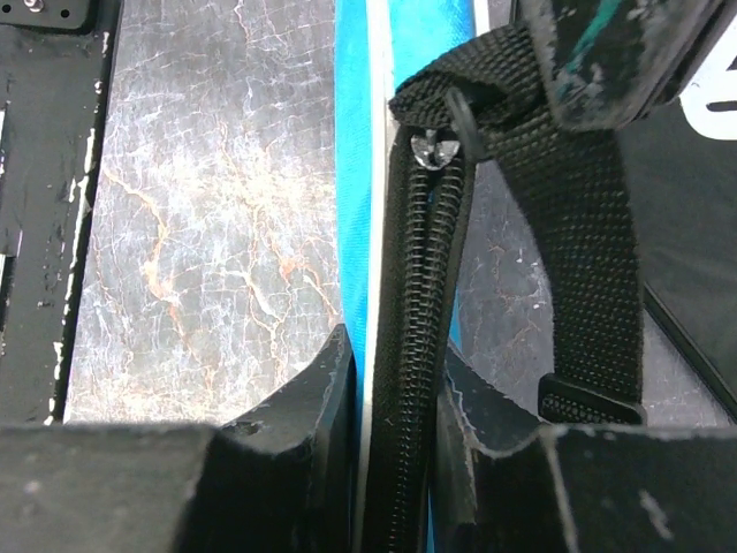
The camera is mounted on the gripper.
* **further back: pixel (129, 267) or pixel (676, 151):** pixel (129, 267)
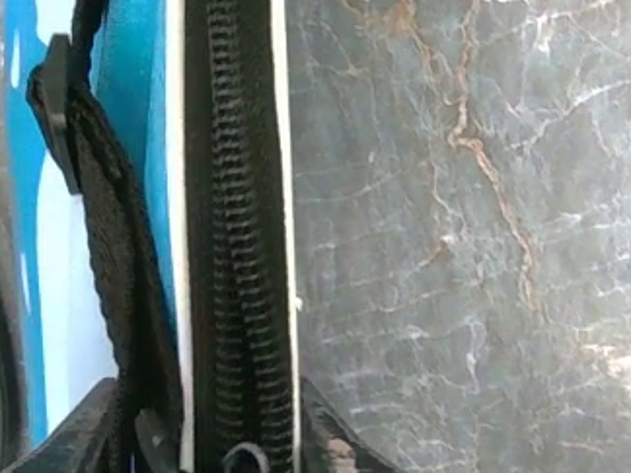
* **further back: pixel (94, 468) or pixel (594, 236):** pixel (594, 236)
